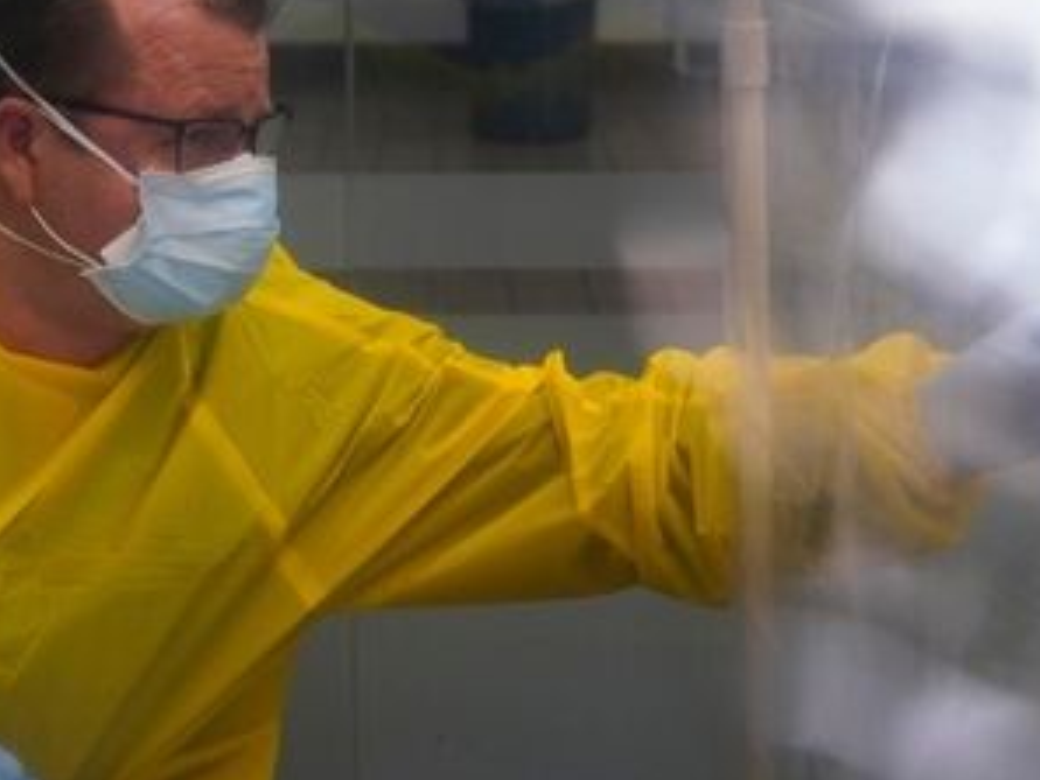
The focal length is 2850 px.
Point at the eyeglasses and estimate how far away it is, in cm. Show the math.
Location: (201, 134)
Edges: (47, 99), (278, 145)
Apparent span = √((278 - 47)² + (145 - 99)²) = 236 px
Actual span ≈ 13.7 cm
Depth = focal length × actual span / apparent span = 2850 × 13.7 / 236 = 165.4 cm
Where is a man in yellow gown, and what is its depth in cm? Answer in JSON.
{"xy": [12, 473], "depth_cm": 160.9}
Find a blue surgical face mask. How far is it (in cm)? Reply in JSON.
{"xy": [169, 229], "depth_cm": 161.1}
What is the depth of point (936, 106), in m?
1.410
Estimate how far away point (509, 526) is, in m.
1.700
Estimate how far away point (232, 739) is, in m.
1.731
